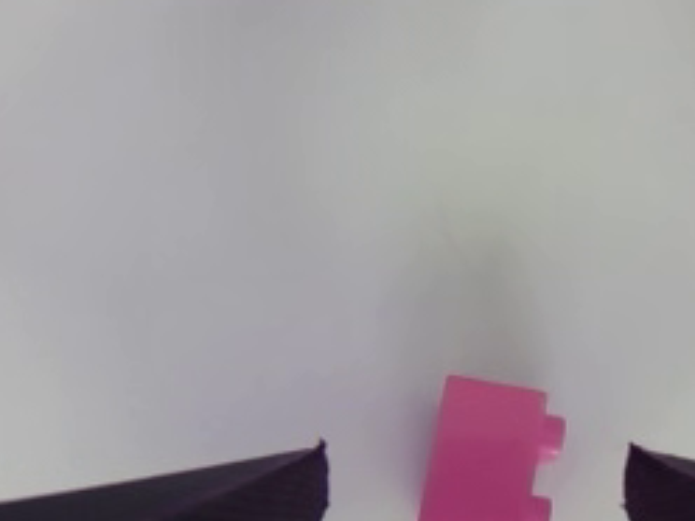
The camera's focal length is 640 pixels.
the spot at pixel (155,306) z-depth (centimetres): 23
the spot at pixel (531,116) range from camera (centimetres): 23
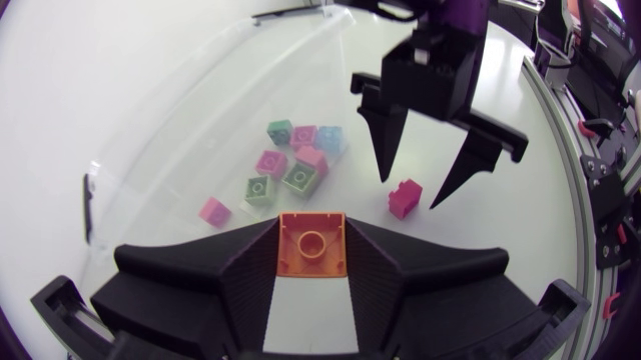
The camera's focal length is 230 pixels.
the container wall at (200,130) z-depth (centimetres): 11
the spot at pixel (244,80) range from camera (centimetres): 30
